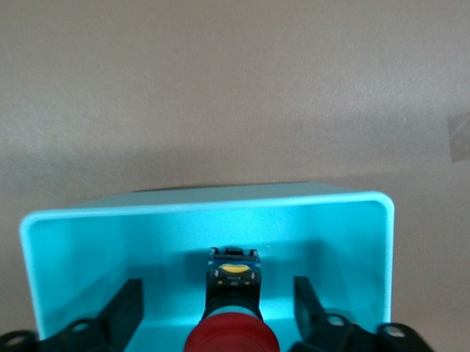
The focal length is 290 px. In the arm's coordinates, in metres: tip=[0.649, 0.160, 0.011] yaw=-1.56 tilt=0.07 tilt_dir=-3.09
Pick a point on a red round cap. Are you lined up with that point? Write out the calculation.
Red round cap: at (231, 339)
Where the gripper would land: (221, 271)
Error right in the picture ~ 0.009 m
Error up in the picture ~ 0.017 m, ignoring height (the point only appears below the landing spot because of the viewpoint)
Picture right, in the arm's axes = (cos(yaw), sin(yaw)) = (cos(-1.56), sin(-1.56)) = (0.011, -1.000)
Picture up, in the arm's axes = (-sin(yaw), cos(yaw)) = (1.000, 0.011)
Move = error right * picture right + error up * picture up = 0.009 * (0.011, -1.000) + 0.017 * (1.000, 0.011) = (0.017, -0.009) m
Goal = tip + move = (0.649, 0.160) + (0.017, -0.009) = (0.666, 0.151) m
Length of the move = sqrt(0.017**2 + (-0.009)**2) = 0.019 m
Lined up (within 0.02 m)? 0.019 < 0.02, so yes
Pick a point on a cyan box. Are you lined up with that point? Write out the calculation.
Cyan box: at (367, 235)
Where the gripper would land: (221, 271)
Error right in the picture ~ 0.068 m
Error up in the picture ~ 0.042 m
Picture right, in the arm's axes = (cos(yaw), sin(yaw)) = (cos(-1.56), sin(-1.56)) = (0.011, -1.000)
Picture up, in the arm's axes = (-sin(yaw), cos(yaw)) = (1.000, 0.011)
Move = error right * picture right + error up * picture up = 0.068 * (0.011, -1.000) + 0.042 * (1.000, 0.011) = (0.043, -0.068) m
Goal = tip + move = (0.649, 0.160) + (0.043, -0.068) = (0.692, 0.092) m
Length of the move = sqrt(0.043**2 + (-0.068)**2) = 0.080 m
Lined up (within 0.02 m)? 0.080 >= 0.02, so no
